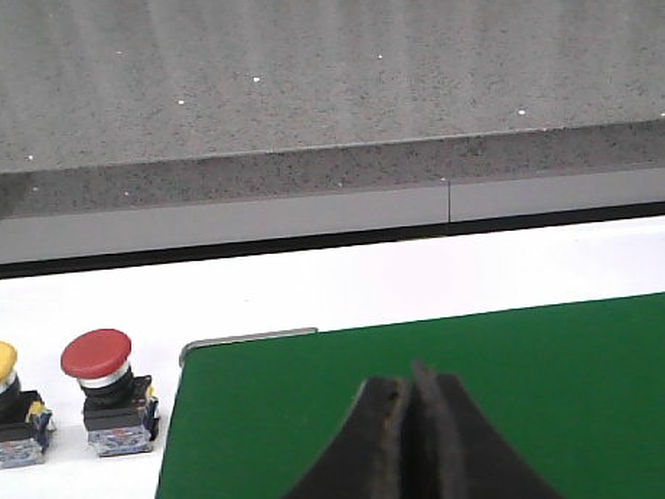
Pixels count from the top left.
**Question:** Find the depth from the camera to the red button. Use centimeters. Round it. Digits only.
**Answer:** 41

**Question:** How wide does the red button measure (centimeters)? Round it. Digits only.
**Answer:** 4

